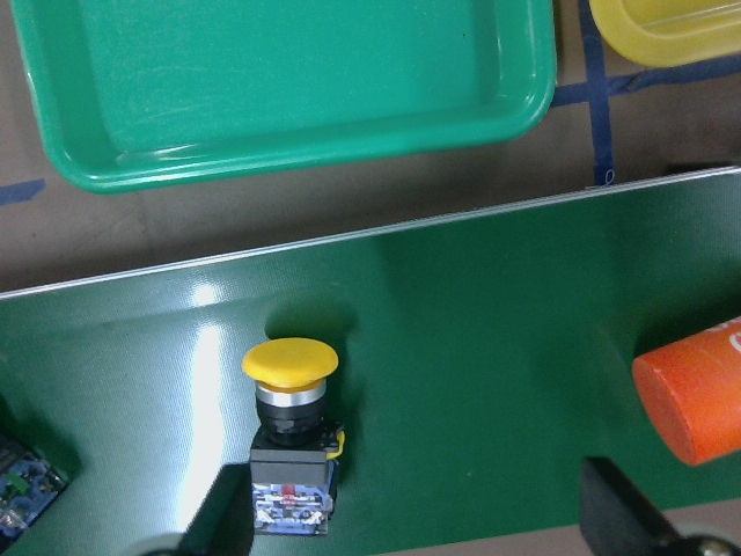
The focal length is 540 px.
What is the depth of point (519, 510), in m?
0.25
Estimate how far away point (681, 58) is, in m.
0.25
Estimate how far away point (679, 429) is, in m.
0.20
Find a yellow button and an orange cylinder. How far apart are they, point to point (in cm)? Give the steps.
Yellow button: pixel (286, 361), depth ≈ 22.0 cm
Orange cylinder: pixel (688, 381), depth ≈ 20.0 cm
Difference across the image ≈ 15.3 cm
Depth difference = 22.0 - 20.0 = 2.0 cm
Total distance = √(difference across the image² + depth difference²) = √(15.3² + 2.0²) = 15.4 cm
